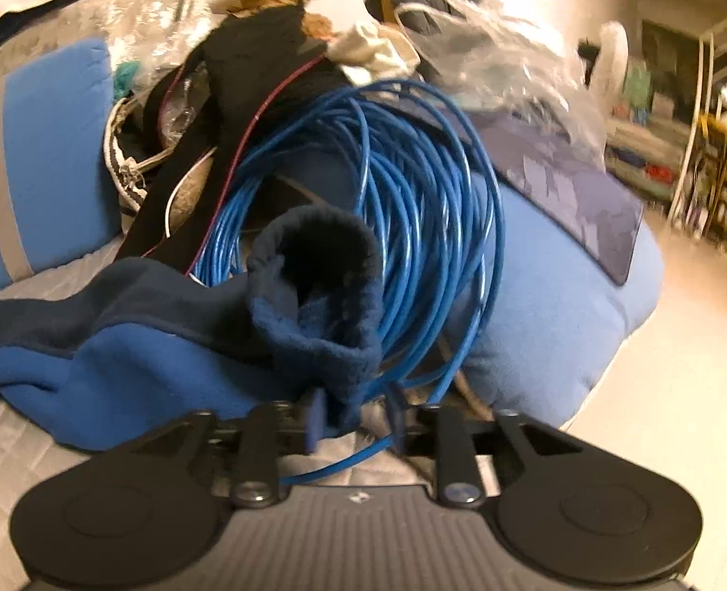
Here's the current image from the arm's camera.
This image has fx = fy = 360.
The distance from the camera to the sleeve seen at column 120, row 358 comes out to seventeen centimetres.
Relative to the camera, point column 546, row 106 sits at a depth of forty-three centimetres.
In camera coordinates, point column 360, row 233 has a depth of thirteen centimetres.
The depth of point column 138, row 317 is eighteen centimetres.
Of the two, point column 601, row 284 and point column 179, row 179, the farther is point column 179, row 179.
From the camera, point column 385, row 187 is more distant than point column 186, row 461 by sixteen centimetres.
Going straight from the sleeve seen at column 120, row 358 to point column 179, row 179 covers twenty-three centimetres.
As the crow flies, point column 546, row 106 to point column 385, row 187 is thirty-nine centimetres.
